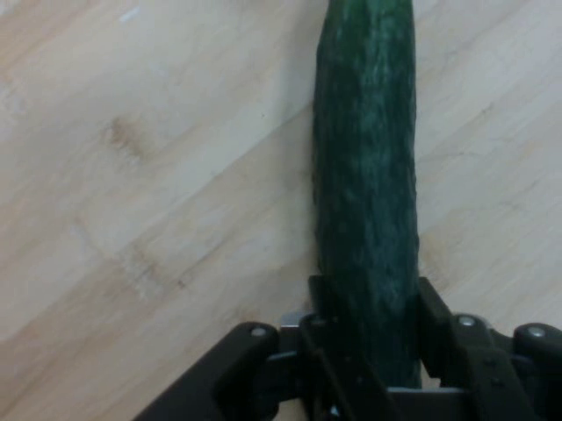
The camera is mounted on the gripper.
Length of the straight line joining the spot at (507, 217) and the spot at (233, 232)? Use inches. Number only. 4.1
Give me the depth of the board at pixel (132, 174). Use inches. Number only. 7.8
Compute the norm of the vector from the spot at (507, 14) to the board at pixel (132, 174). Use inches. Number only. 6.1
